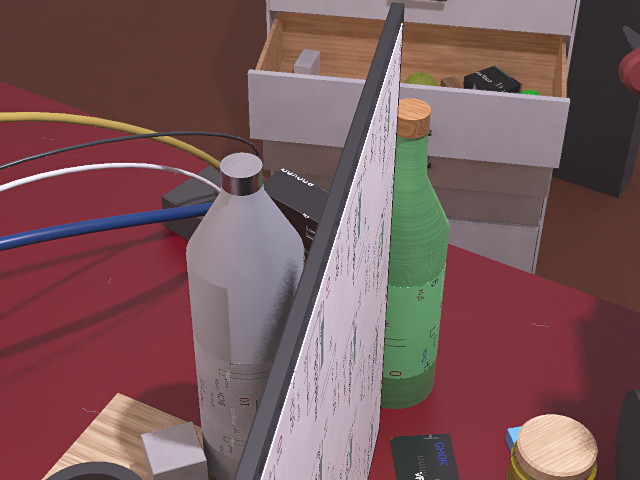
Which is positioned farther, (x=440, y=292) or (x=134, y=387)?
(x=134, y=387)

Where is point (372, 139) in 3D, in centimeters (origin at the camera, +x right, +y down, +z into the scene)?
(2.8, -5.4, 62.7)

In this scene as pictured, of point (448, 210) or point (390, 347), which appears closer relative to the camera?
point (390, 347)

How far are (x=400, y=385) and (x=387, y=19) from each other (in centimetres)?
45.0

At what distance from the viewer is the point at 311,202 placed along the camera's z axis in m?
1.024

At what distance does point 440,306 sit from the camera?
1.017m

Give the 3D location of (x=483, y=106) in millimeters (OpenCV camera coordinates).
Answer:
(284, -231, 2033)

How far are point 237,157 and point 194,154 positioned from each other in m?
0.290

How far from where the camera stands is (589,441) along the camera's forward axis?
88.4 centimetres

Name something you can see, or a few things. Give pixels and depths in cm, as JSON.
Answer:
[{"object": "block", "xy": [174, 454], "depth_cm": 96.8}]

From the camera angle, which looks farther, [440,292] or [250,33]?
[250,33]

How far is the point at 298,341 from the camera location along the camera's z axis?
0.480 meters

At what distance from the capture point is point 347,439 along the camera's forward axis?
27.95 inches

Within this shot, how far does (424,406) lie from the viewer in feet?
3.509

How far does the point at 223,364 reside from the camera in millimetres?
900

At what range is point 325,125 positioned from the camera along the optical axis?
2.111m

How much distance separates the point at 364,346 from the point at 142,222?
35.7 centimetres

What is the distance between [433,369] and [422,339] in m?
0.059
